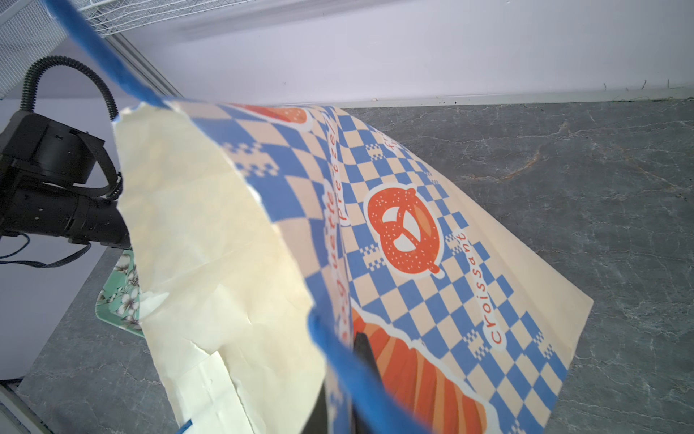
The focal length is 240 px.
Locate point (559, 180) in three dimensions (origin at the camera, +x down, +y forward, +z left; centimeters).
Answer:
(-3.8, 36.0, -30.9)

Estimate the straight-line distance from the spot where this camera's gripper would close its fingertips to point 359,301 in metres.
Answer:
0.03

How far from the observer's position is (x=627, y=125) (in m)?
0.36

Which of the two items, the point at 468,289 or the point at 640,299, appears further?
the point at 640,299

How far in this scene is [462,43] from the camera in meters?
0.41

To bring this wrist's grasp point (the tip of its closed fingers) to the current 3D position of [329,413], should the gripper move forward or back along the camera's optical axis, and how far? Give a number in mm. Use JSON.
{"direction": "back", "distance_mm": 35}

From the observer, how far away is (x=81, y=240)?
12.14 inches

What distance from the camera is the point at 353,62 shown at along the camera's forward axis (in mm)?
497

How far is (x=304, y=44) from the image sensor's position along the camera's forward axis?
1.621ft

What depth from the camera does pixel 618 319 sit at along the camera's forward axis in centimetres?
27.9

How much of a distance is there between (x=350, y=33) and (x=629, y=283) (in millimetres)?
535

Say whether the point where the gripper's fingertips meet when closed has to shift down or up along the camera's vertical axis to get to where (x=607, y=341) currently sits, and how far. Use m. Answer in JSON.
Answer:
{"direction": "down", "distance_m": 0.090}

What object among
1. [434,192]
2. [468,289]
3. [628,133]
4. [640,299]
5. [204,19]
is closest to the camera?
[468,289]

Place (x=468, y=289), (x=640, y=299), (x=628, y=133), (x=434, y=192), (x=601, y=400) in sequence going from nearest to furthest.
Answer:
(x=468, y=289)
(x=434, y=192)
(x=601, y=400)
(x=640, y=299)
(x=628, y=133)

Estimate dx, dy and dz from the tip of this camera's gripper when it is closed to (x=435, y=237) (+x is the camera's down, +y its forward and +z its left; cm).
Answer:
(-3.1, 8.3, -6.3)

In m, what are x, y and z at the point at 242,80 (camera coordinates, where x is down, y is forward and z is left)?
(-0.304, 0.620, 0.275)

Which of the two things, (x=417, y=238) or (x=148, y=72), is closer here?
(x=417, y=238)

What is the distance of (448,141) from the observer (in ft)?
1.45

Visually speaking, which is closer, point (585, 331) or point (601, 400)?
point (601, 400)

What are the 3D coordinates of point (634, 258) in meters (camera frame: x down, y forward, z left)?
(0.057, 0.298, -0.347)

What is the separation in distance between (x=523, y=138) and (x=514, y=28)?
0.517 ft

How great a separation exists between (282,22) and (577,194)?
1.856ft

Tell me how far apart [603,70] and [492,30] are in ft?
0.63

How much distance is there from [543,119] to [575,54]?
0.320 feet

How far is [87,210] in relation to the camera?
0.30 m

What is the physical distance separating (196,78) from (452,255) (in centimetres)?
77.9

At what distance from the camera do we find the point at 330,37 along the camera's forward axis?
467 millimetres
